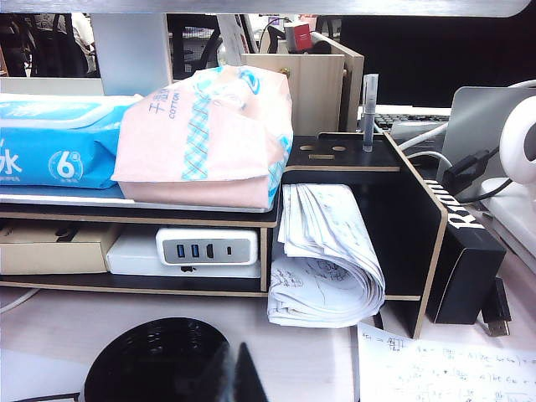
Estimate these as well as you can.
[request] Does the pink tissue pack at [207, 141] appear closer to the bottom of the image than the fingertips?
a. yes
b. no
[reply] b.
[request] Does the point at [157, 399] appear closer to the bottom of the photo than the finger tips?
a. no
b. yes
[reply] b.
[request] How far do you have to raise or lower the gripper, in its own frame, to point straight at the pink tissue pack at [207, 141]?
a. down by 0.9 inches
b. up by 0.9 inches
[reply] a.
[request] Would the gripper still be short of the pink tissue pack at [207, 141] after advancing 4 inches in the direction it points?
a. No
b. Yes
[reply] b.
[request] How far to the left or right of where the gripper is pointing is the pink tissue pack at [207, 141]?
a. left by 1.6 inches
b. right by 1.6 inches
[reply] a.
